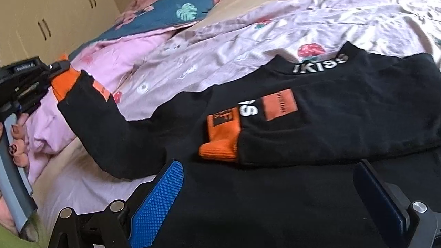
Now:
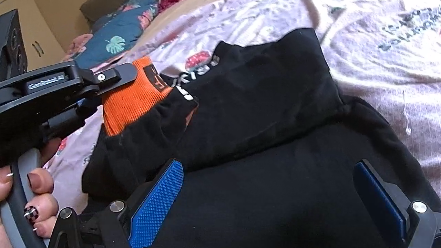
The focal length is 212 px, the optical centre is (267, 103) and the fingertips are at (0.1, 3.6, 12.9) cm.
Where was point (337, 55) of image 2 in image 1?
out of view
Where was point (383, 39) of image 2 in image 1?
out of view
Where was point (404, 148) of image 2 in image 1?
out of view
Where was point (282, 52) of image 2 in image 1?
[414, 71]
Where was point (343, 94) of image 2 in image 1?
out of view
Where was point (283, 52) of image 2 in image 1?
[415, 71]
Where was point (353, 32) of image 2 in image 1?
out of view
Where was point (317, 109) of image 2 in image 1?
out of view
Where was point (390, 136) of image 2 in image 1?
out of view
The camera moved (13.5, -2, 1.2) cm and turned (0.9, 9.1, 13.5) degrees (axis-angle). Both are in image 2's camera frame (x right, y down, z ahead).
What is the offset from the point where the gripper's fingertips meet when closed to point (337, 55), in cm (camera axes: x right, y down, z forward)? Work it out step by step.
Same point in image 1: out of view, so can't triangulate
Estimated depth ≈ 25.4 cm
Right of the camera ≈ 8.8 cm
Down from the camera ≈ -6.1 cm
From the fingertips = (right, down, depth) - fingertips = (8.8, -6.1, 25.4) - (0.1, 3.6, 12.9) = (8.7, -9.7, 12.5) cm
Would the fingertips close on that exact spot? no
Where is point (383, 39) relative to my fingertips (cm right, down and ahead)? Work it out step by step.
Same point in image 1: out of view, so can't triangulate
Estimated depth ≈ 24.3 cm
Right of the camera ≈ 15.3 cm
Down from the camera ≈ -8.5 cm
From the fingertips = (right, down, depth) - fingertips = (15.3, -8.5, 24.3) - (0.1, 3.6, 12.9) = (15.2, -12.1, 11.4) cm
Would the fingertips close on that exact spot? no
